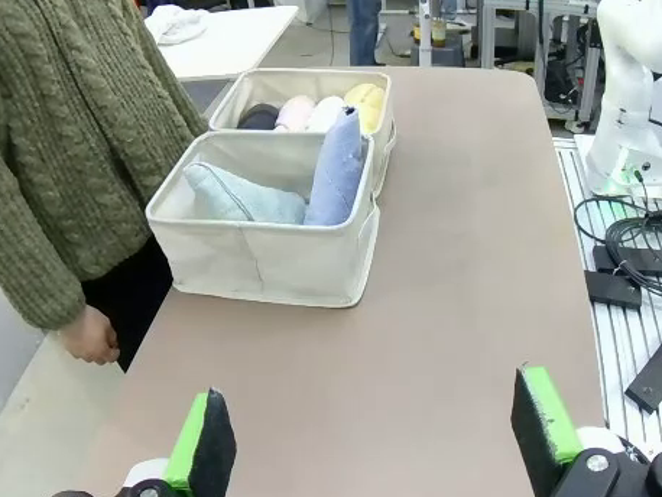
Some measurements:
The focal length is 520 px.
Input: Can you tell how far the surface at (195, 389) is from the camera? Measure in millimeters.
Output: About 599 millimeters
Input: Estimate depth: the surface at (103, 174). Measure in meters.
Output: About 0.631 meters
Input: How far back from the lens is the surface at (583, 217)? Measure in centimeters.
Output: About 107.8 centimeters
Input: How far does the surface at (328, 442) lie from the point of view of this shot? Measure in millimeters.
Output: About 558 millimeters
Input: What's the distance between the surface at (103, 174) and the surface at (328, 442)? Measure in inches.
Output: About 17.1 inches
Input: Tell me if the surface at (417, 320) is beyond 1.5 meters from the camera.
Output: No
